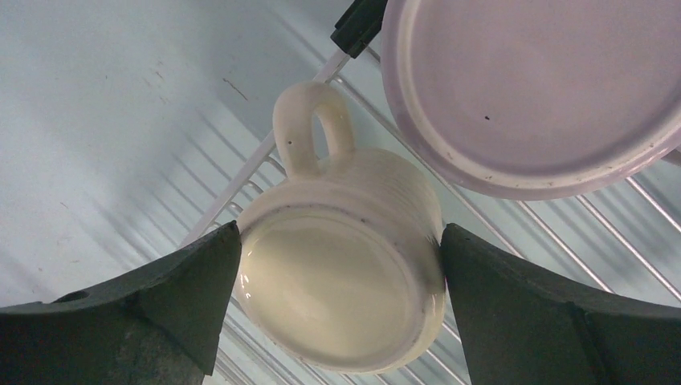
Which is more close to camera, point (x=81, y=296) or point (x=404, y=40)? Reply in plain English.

From the camera's viewpoint, the closer of point (x=81, y=296) and point (x=404, y=40) is point (x=81, y=296).

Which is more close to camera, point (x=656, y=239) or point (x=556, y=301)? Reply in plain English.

From the camera's viewpoint, the closer of point (x=656, y=239) and point (x=556, y=301) is point (x=556, y=301).

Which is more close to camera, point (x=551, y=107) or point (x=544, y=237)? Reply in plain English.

From the camera's viewpoint, the closer of point (x=551, y=107) and point (x=544, y=237) is point (x=551, y=107).

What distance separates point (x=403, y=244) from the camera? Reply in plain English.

Along the camera's viewing axis, point (x=403, y=244) is 12 cm out.

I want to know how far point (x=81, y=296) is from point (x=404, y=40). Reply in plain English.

The estimated distance from point (x=404, y=40) to point (x=81, y=296) is 11 cm.

